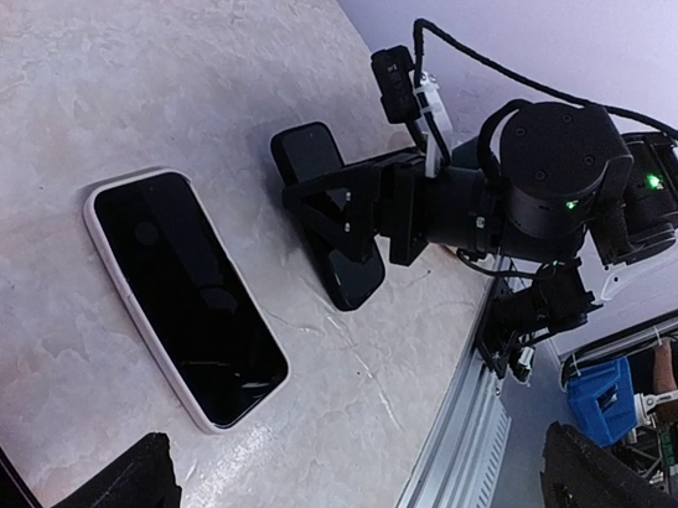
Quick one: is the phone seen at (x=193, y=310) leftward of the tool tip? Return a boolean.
True

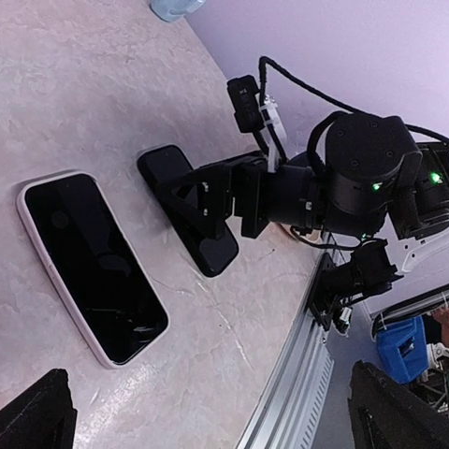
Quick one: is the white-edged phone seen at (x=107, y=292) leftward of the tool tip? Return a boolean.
True

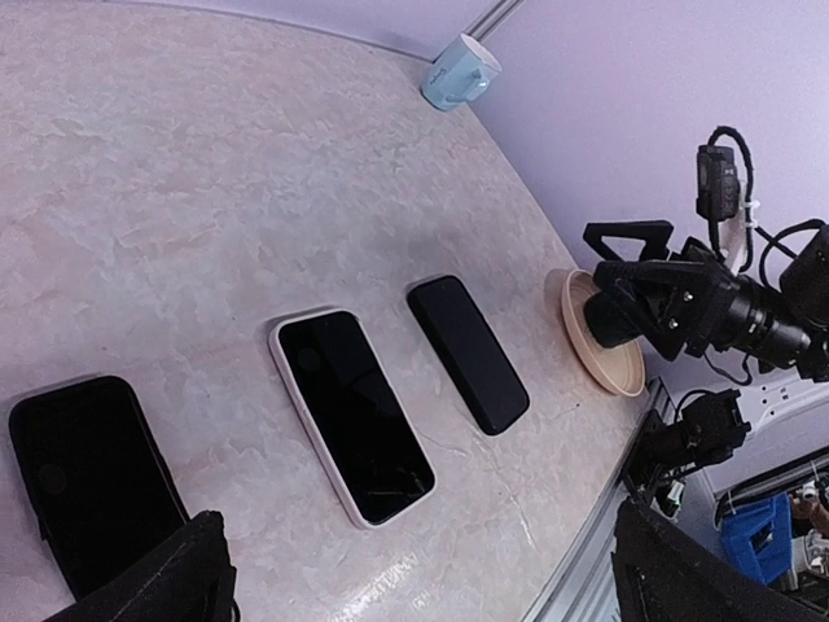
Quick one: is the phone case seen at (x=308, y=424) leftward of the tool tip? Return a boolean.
True

